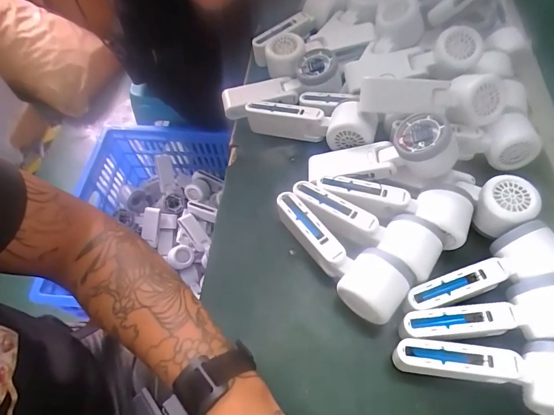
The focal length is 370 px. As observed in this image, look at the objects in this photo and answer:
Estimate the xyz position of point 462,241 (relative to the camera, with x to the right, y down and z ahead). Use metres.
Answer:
(0.192, 0.036, 0.373)

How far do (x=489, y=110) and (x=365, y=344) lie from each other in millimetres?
291

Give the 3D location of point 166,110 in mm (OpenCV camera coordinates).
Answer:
(-274, -242, 925)

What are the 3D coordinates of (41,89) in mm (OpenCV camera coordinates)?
(-910, -456, 1454)

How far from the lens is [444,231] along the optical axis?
0.37m

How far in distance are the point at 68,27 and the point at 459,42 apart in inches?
54.15

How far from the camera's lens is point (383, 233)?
379 mm

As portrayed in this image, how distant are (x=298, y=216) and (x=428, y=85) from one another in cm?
20.7

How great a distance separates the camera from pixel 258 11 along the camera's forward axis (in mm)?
534

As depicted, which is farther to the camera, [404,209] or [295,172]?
[295,172]

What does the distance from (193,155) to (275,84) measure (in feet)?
1.67

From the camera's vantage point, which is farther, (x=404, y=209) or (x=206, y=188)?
(x=206, y=188)

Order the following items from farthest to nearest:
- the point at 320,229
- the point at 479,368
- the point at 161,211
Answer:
the point at 161,211 > the point at 320,229 > the point at 479,368

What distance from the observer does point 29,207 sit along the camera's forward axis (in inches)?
12.01

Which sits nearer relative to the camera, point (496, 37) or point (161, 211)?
point (496, 37)

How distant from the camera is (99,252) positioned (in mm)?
337

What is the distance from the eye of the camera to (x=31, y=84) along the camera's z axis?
1449 millimetres

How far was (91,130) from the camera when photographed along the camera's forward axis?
4.509ft

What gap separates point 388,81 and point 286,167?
6.19 inches

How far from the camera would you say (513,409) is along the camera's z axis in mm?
323

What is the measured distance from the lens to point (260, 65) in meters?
0.55

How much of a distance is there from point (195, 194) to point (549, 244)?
79.2cm

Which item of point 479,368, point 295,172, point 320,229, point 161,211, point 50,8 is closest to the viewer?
point 479,368
